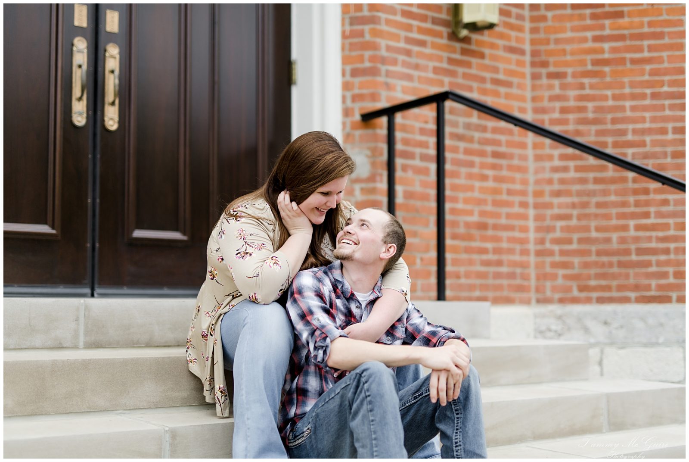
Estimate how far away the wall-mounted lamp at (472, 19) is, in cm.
407.0
